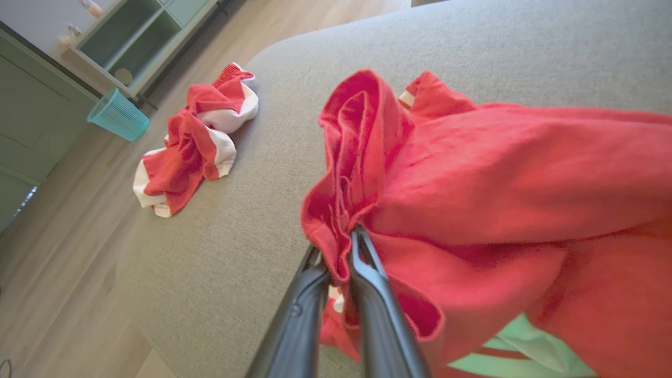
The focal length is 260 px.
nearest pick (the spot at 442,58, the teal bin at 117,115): the spot at 442,58
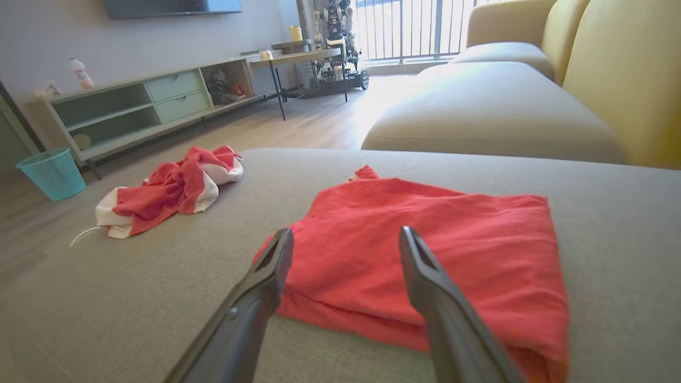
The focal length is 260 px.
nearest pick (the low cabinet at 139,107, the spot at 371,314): the spot at 371,314
